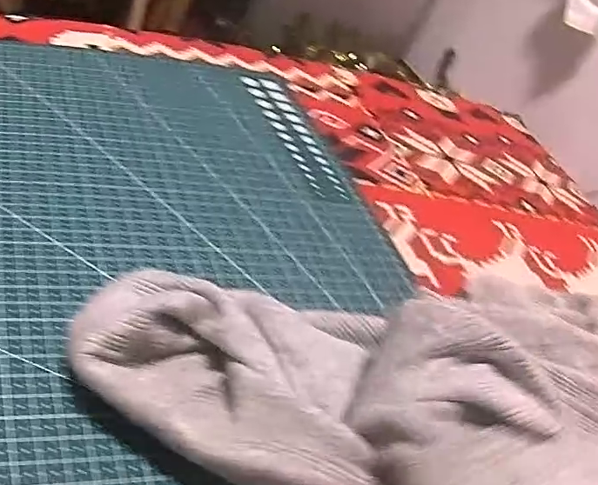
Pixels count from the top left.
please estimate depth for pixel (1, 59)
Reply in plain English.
The distance from the camera to pixel (1, 59) comes out to 432mm.
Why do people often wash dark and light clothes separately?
Dye from dark clothes can run in the wash and stain lighter ones.
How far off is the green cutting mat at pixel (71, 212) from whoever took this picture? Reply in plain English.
The green cutting mat at pixel (71, 212) has a depth from the camera of 327mm.
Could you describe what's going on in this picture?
A soft, greyish ribbed piece of fabric lies bunched up over a green mat printed with grid lines. Behind it is a red patterned cloth with cream and dark designs, and a pale wall fills the upper right. The view is tilted and a little blurry.
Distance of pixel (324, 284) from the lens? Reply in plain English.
Along the camera's viewing axis, pixel (324, 284) is 360mm out.
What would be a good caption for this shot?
Crumpled ribbed fabric rests on a gridded mat beside a boldly patterned cloth.
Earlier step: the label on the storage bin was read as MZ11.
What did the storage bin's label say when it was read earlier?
MZ11
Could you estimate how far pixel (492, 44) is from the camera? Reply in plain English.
As far as I can tell, pixel (492, 44) is 1781mm from the camera.
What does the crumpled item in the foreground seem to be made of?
It looks like a soft, ribbed knit fabric.
